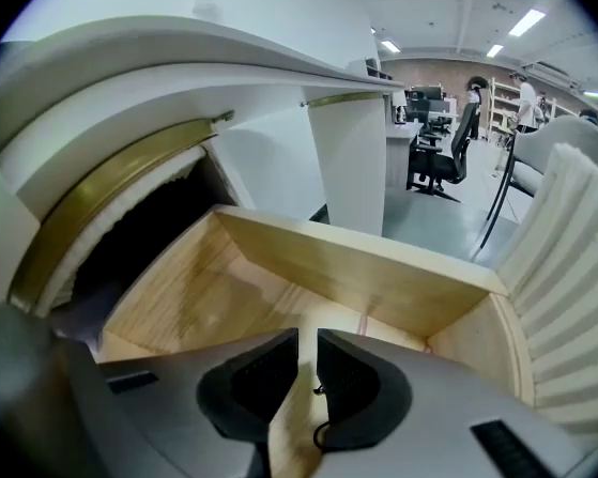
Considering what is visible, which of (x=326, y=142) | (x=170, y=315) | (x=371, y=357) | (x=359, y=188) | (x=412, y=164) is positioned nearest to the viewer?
(x=371, y=357)

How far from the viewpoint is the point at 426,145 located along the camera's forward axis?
0.955 meters

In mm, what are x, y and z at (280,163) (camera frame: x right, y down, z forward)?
(-91, -374, 761)

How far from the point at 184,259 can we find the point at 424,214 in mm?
1318

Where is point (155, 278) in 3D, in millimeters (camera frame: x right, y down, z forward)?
(-155, 40, 139)

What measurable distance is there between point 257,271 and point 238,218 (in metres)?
0.087

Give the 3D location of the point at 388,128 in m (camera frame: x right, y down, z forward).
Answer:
(0.824, -1.046, 1.246)

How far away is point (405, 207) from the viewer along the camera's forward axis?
3.516 feet

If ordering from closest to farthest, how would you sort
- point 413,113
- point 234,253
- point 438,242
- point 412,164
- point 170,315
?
1. point 170,315
2. point 234,253
3. point 438,242
4. point 412,164
5. point 413,113

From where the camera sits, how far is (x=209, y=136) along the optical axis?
138 mm

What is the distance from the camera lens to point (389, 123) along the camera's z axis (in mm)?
1433

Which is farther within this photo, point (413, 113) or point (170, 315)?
point (413, 113)

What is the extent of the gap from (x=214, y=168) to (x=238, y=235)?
0.081 m

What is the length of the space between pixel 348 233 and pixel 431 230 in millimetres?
1110

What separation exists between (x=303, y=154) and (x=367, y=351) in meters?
0.950

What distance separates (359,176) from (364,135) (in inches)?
6.11

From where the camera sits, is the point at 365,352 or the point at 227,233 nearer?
the point at 365,352

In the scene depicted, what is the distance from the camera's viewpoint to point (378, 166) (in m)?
0.566

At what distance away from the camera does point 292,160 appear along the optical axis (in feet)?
2.671

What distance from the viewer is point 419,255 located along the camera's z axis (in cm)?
7.9

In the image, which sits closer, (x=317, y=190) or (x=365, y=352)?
(x=365, y=352)

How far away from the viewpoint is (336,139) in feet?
1.616

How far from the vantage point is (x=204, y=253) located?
0.185m
